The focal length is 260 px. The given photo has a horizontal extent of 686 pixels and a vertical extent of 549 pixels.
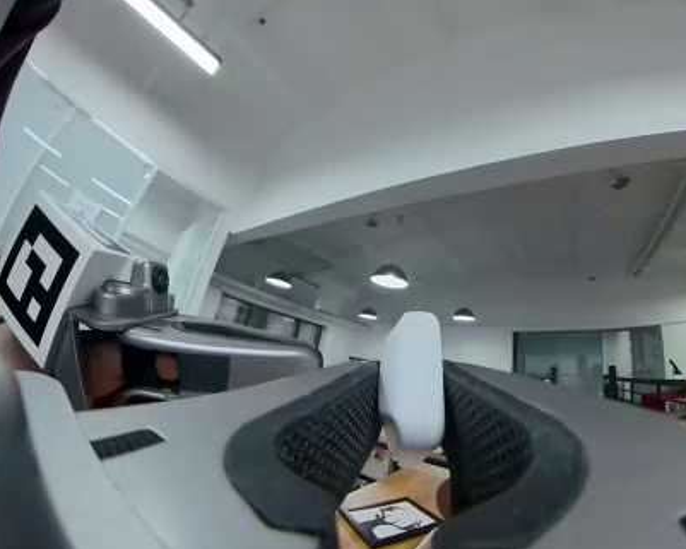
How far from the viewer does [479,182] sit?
1.404 metres

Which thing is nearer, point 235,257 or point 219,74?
point 219,74

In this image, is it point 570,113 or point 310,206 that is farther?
point 310,206

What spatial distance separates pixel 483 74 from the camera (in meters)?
1.509

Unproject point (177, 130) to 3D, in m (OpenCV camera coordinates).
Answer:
(-2.382, -1.831, 3.070)

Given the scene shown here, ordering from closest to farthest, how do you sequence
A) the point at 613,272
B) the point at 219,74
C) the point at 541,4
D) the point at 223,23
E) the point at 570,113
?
the point at 570,113, the point at 541,4, the point at 223,23, the point at 219,74, the point at 613,272

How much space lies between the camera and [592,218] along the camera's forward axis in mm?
3094

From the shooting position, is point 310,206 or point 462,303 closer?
point 310,206

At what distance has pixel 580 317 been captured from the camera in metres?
4.718

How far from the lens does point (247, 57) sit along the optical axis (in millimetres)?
2592

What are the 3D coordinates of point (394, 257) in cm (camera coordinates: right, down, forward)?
(127.1, -41.4, 639.5)

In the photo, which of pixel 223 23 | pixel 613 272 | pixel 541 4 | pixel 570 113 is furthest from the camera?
pixel 613 272

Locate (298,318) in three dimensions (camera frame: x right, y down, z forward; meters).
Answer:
(-1.315, 1.312, 7.857)

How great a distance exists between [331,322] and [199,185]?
5510mm

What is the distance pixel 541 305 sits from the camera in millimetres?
5446

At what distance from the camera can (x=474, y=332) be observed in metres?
6.610

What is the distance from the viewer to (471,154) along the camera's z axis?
1353 millimetres

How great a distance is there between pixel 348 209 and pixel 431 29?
6.763ft

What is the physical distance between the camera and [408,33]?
1897mm

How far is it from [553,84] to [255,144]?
3.933 metres

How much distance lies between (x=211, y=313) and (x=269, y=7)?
6648 mm

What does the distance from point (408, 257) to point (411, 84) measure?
14.833 feet

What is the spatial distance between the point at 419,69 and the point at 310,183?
67.23 inches
